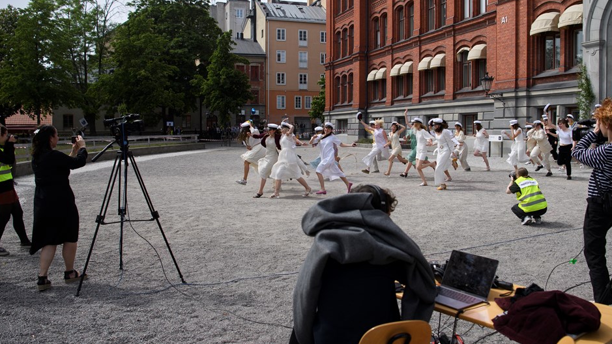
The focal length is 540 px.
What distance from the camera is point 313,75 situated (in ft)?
249

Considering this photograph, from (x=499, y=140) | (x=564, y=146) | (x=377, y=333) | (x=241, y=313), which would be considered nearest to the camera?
(x=377, y=333)

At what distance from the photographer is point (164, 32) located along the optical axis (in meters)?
54.3

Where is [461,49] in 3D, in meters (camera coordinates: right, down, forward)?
(9.59, -7.52, 33.37)

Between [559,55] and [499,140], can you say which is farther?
[559,55]

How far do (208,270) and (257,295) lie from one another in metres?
1.21

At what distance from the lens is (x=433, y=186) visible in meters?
15.4

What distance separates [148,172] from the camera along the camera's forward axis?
20.4 metres

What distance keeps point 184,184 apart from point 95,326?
38.1 feet

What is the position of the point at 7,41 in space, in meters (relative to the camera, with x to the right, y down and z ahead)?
(-20.51, -8.98, 36.95)

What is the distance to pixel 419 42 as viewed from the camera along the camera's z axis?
124 feet

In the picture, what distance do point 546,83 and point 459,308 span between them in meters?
25.8

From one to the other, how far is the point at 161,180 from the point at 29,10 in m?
26.3

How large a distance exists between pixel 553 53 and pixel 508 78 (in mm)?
2423

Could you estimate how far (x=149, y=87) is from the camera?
42.0 metres

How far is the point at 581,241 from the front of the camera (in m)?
8.10

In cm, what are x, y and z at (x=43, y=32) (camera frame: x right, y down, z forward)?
(-1767, -943, 3628)

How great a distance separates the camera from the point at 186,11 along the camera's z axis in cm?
5527

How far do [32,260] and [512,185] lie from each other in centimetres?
803

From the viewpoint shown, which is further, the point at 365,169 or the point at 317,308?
the point at 365,169

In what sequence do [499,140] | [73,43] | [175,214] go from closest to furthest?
[175,214] < [499,140] < [73,43]

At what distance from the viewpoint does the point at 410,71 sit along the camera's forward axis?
3911 centimetres

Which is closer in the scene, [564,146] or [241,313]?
[241,313]
